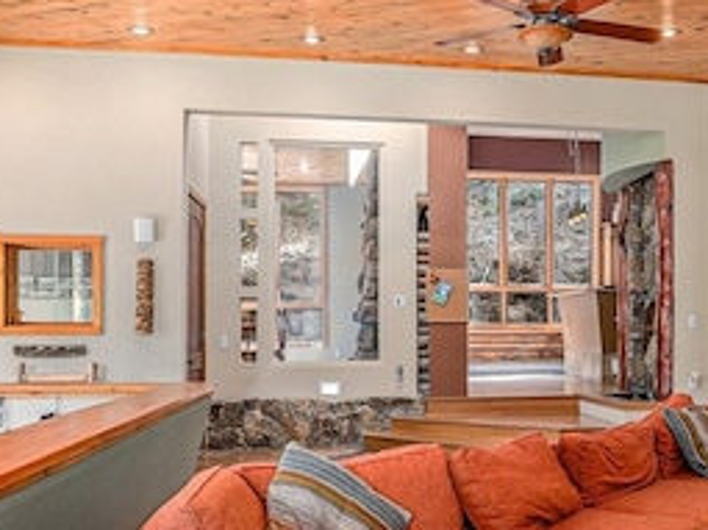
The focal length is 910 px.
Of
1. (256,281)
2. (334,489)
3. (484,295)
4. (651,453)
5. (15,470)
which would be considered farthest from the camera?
(484,295)

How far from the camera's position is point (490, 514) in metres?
3.42

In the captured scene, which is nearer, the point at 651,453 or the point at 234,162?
the point at 651,453

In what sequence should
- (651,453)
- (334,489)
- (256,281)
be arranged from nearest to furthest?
(334,489)
(651,453)
(256,281)

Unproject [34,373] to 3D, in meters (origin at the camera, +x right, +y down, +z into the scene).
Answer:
(-2.20, 0.78, 6.87)

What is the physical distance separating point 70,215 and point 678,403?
4.47 meters

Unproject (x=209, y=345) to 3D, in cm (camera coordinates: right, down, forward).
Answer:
(-118, 70, 803)

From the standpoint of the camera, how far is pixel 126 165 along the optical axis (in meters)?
6.98

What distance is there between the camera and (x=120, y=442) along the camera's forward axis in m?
3.22

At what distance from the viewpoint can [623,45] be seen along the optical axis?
251 inches

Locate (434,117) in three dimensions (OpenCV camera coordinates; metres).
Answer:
(0.64, -1.12, 7.02)

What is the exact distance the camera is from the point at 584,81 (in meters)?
7.16

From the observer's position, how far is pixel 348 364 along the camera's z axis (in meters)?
8.19

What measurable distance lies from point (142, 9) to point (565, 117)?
3129mm

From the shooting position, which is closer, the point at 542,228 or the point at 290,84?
the point at 290,84

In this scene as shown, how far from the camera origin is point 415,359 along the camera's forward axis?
27.1ft

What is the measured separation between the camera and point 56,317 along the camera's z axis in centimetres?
697

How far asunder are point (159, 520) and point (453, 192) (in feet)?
23.2

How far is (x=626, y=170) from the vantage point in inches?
314

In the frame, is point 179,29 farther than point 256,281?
No

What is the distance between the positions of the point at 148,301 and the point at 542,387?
4627mm

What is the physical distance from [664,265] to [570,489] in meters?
3.97

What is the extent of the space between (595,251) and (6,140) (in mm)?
7890
